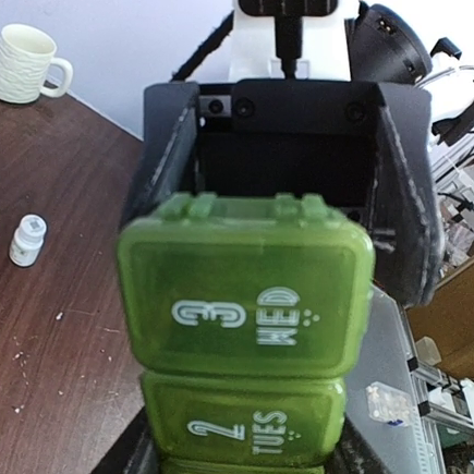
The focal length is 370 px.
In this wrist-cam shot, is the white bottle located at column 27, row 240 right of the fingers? no
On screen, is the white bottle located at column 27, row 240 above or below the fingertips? In the picture, the white bottle located at column 27, row 240 is above the fingertips.
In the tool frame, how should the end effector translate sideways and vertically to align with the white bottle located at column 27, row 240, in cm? You'd move 19.6 cm to the left and 4.2 cm down.
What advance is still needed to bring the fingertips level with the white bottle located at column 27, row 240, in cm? The white bottle located at column 27, row 240 is 20.6 cm ahead.
